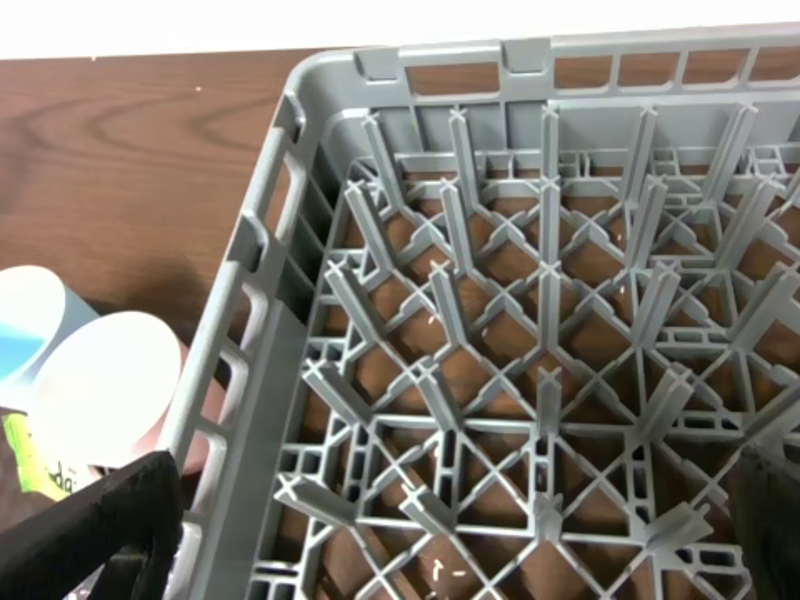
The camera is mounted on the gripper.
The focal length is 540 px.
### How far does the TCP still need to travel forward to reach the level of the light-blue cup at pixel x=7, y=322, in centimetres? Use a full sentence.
The light-blue cup at pixel x=7, y=322 lies ahead of the gripper tips, along the gripper axis, by 21 cm.

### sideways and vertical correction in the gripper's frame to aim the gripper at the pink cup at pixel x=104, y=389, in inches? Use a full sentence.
Aligning the claw with the pink cup at pixel x=104, y=389 in the tool frame takes 7 in left and 3 in down.

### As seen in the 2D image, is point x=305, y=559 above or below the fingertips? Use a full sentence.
Point x=305, y=559 appears below the fingertips in the 2D image.

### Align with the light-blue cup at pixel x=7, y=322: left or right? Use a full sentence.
Measured against the claw, the light-blue cup at pixel x=7, y=322 lies left.

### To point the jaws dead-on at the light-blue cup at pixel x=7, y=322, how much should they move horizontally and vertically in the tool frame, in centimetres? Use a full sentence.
To center the light-blue cup at pixel x=7, y=322 on the tool axis, the gripper moves 26 cm left and 7 cm down.

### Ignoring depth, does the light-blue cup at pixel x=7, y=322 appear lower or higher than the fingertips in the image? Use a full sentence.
The light-blue cup at pixel x=7, y=322 is higher in the image.

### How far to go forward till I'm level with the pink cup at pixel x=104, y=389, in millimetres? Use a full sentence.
Moving straight along its axis, the tool tip reaches the level of the pink cup at pixel x=104, y=389 after 146 mm.

